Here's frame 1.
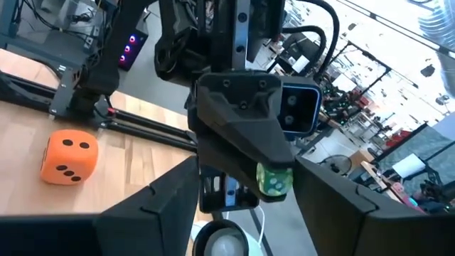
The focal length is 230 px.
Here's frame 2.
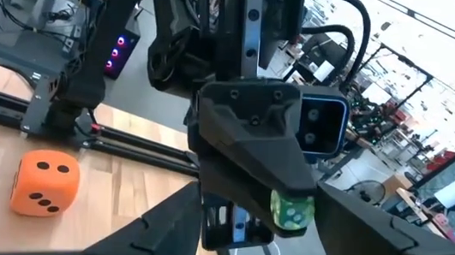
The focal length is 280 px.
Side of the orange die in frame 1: left.
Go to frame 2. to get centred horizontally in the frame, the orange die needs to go right.
